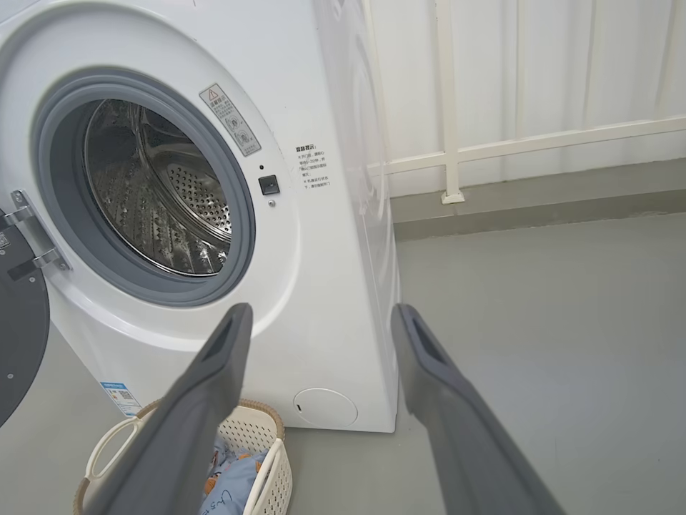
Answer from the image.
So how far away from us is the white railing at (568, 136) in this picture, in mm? 1062
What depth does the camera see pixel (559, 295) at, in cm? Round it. 82
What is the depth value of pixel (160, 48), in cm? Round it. 33
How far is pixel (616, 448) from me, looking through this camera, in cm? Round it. 51
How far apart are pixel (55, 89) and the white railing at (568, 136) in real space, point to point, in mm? 1213
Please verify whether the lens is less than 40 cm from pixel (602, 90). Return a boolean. false
